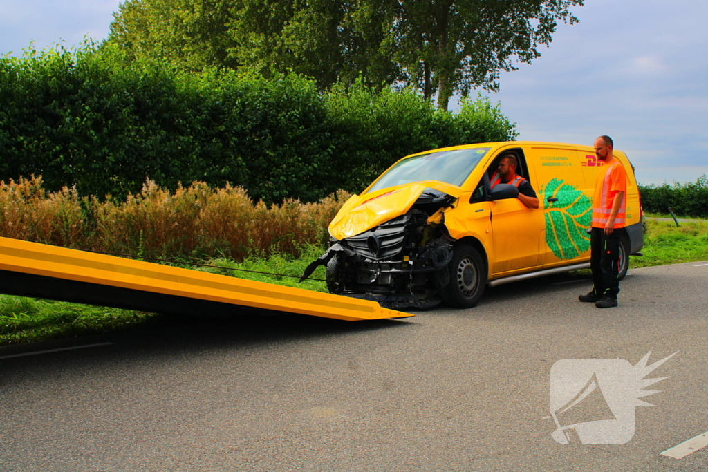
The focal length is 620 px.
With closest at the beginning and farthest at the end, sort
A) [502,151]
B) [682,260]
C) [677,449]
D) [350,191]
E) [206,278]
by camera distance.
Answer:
[677,449]
[206,278]
[502,151]
[682,260]
[350,191]

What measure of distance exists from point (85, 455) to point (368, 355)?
2482 mm

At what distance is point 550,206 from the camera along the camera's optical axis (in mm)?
8391

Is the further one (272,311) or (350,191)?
(350,191)

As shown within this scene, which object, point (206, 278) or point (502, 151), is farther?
point (502, 151)

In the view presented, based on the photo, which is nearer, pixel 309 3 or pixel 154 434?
pixel 154 434

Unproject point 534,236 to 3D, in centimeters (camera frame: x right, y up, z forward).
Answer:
(236, -1, 810)

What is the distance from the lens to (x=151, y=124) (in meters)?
14.1

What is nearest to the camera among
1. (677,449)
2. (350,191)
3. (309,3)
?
(677,449)

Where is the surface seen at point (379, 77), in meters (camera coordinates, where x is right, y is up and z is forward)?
(1.43, 8.71, 34.16)

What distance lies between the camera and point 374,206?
731 cm

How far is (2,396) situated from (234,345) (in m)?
1.92

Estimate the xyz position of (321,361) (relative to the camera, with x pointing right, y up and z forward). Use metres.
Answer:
(-0.26, -1.02, 5.04)

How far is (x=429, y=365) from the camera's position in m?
4.89

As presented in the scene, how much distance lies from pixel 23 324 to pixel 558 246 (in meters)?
6.54

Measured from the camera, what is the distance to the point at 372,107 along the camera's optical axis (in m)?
18.2

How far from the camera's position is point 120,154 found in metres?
13.3

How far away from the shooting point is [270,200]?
1572cm

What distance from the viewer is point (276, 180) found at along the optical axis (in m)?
15.7

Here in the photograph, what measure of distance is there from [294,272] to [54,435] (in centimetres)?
552

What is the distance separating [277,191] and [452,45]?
794 inches

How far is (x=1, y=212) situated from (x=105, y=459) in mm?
6687

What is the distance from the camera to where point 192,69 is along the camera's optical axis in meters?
34.4
